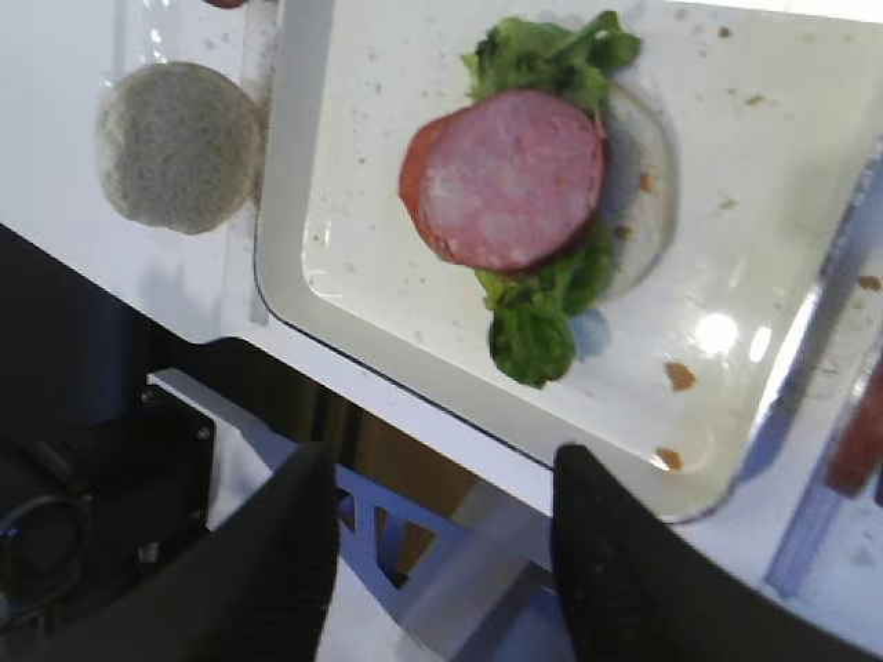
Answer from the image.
the tray at <747, 90> separation from fingertips: 17 cm
